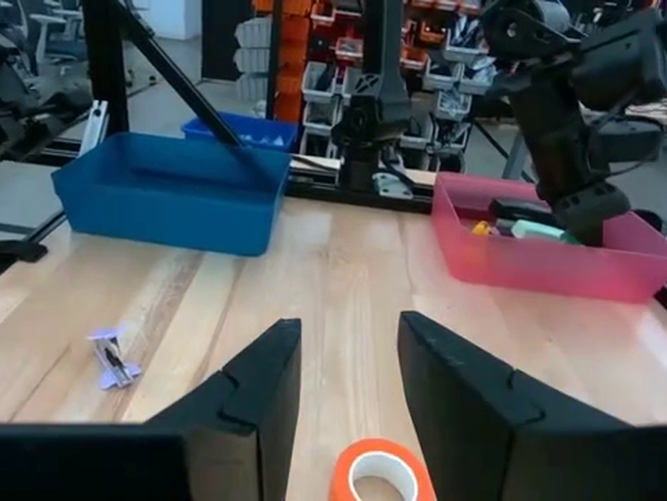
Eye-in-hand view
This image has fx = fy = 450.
the depth at the spot at x=334, y=237 (centimeters)? Digits only.
Answer: 58.4
From this vantage point, how far off is the spot at x=97, y=59 (centimeters)? Digits only.
Answer: 57.6
Determine the distance from the spot at x=97, y=59 to the spot at x=147, y=265. In centimeters, please. Digits only.
Answer: 30.9
Work out how far the spot at x=446, y=234 is from the camera's viewpoint. In centimeters, please. Digits only.
Answer: 56.6
Would you say the spot at x=311, y=61 sits under 330 centimeters away from the camera?
Answer: yes
